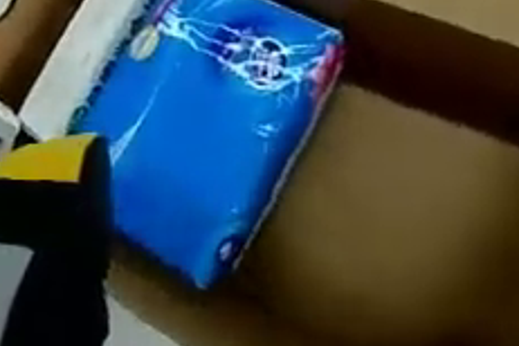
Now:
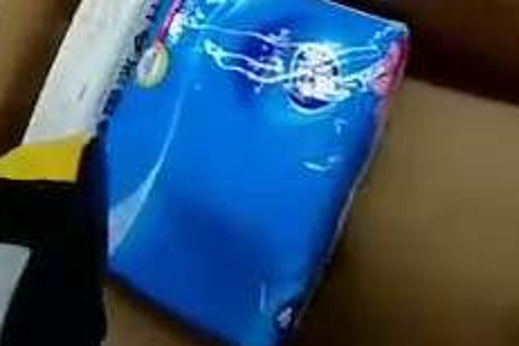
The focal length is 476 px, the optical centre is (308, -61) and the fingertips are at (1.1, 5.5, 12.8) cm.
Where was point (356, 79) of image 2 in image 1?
[298, 69]
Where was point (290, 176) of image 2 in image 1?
[240, 139]
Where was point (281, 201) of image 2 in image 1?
[231, 159]
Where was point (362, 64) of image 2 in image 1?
[305, 57]
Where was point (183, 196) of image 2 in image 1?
[156, 151]
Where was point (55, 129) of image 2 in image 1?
[58, 90]
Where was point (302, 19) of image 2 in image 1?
[263, 19]
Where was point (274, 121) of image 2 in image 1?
[233, 94]
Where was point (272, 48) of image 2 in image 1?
[238, 39]
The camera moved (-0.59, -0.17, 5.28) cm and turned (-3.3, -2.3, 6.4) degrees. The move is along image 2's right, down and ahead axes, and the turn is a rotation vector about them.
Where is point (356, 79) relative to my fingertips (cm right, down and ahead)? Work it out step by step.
In image 1: (298, 69)
Lens distortion: small
With the camera's turn undone = (298, 69) rotated by (3.3, 2.3, -6.4) degrees = (330, 39)
Shift in y = 39 - 79 = -40 px
Pixels from centre = 39 - (-61) = 100 px
Depth = (focal length · move down - pixels from centre · move ahead) / shift = (476 · (-0.17) - 100 · 5.28) / (-40) = (-80.92 - 528) / (-40) = -608.92 / (-40) = 15.2 cm
Right of the camera ≈ 1.6 cm
Down from the camera ≈ 4.7 cm
From the fingertips = (right, down, depth) - fingertips = (1.6, 4.7, 15.2) - (1.1, 5.5, 12.8) = (0.5, -0.8, 2.4) cm
Between the fingers? no
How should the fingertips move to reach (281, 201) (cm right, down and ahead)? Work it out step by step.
In image 1: (231, 159)
Lens distortion: too large to triangulate
Depth ≈ 13.9 cm
Right of the camera ≈ -0.9 cm
Down from the camera ≈ 8.6 cm
From the fingertips = (right, down, depth) - fingertips = (-0.9, 8.6, 13.9) - (1.1, 5.5, 12.8) = (-2.0, 3.1, 1.1) cm
Between the fingers? no
